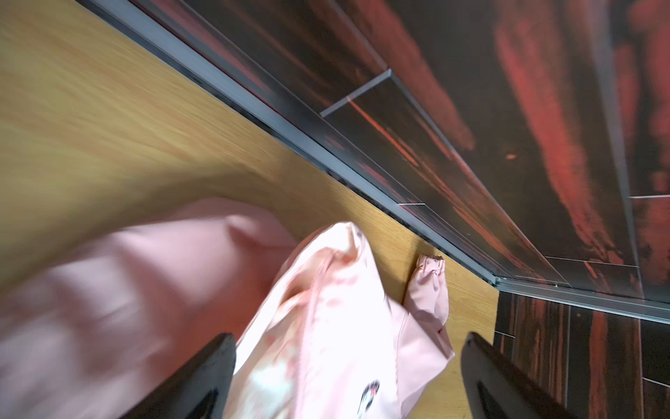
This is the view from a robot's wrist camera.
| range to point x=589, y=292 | 56.4 centimetres |
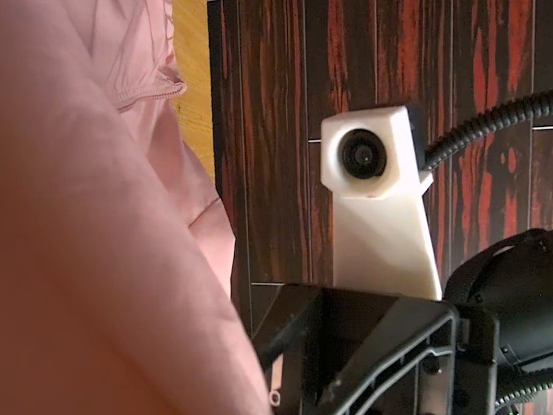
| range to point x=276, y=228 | 70.4 centimetres |
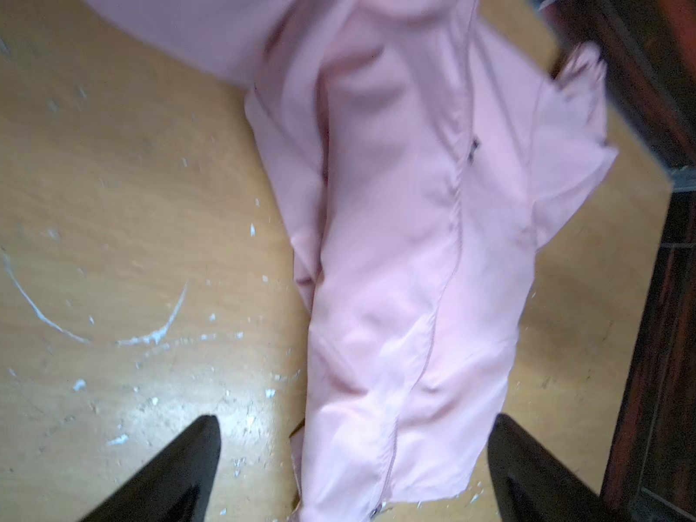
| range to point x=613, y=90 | 48.0 centimetres |
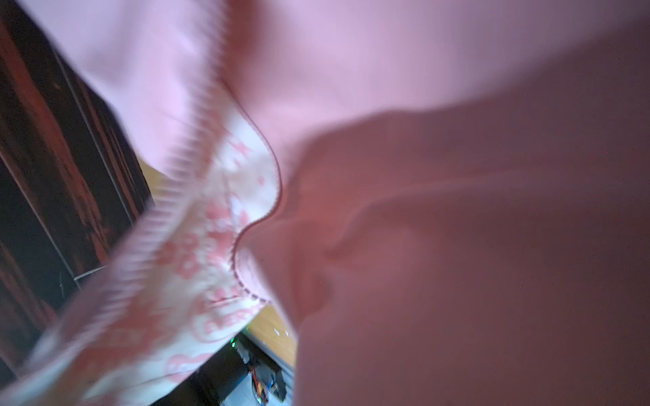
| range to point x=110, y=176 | 47.4 centimetres |
